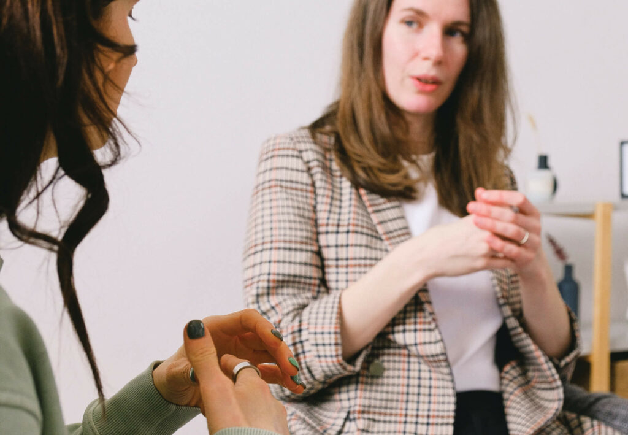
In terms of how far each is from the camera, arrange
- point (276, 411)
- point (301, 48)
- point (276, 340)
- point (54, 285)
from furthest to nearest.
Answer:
point (301, 48)
point (54, 285)
point (276, 340)
point (276, 411)

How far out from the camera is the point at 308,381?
2.91 ft

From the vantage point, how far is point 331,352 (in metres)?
0.85

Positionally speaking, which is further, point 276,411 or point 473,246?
point 473,246

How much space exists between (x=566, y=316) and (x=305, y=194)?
492mm

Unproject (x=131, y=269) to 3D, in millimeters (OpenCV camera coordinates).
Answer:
(-405, 116, 1353)

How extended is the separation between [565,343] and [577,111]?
3.84ft

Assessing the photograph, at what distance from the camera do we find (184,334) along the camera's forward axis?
0.51 meters

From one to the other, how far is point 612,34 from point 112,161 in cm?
195

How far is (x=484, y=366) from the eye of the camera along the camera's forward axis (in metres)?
0.97

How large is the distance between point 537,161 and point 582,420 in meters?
1.03

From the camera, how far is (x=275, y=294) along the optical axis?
0.92 m

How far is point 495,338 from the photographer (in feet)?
3.36

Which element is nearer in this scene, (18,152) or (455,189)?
(18,152)

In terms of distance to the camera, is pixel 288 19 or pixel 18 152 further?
pixel 288 19

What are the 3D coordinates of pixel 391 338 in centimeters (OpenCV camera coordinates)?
(12, 18, 92)

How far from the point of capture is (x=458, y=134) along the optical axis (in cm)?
116

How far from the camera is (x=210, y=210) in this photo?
145cm

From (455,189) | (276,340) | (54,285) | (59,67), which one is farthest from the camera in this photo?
(54,285)

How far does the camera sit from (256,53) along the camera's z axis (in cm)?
148

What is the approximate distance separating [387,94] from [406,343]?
453 mm

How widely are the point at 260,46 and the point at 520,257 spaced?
33.9 inches

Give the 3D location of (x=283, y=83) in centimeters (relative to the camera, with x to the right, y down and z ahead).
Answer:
(-8, -34, 153)
